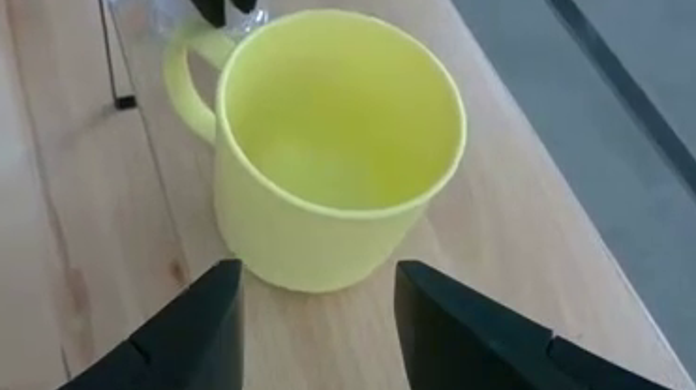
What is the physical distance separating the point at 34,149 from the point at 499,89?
0.324 metres

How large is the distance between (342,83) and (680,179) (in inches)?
67.75

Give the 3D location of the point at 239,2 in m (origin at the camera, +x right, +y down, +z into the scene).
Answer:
(-0.042, -0.074, 0.229)

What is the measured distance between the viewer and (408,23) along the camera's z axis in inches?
14.25

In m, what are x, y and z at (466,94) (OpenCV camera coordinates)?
(0.064, -0.055, 0.345)

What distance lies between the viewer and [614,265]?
312 millimetres

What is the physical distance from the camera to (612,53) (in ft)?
6.268

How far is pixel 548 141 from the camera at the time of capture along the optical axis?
168.3 cm

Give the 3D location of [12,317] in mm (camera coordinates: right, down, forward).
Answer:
(-215, 79, 369)

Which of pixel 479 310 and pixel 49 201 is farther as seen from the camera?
pixel 49 201

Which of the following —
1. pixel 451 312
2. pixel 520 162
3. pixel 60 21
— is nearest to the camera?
pixel 451 312

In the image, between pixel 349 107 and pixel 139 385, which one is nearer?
pixel 139 385

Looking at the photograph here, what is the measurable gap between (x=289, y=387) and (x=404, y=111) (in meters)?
0.120

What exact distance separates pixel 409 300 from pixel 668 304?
162.0cm

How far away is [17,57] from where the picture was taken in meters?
0.459

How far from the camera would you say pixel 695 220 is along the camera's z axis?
1672mm

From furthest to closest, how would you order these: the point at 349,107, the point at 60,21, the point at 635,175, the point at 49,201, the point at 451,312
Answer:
the point at 635,175 → the point at 60,21 → the point at 49,201 → the point at 349,107 → the point at 451,312

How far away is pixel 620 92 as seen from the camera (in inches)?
72.37

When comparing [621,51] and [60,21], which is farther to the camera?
[621,51]

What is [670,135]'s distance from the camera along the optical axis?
180.0 cm

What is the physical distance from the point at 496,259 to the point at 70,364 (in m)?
0.262

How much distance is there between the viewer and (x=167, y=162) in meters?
0.284

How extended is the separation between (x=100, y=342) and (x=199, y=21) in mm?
239
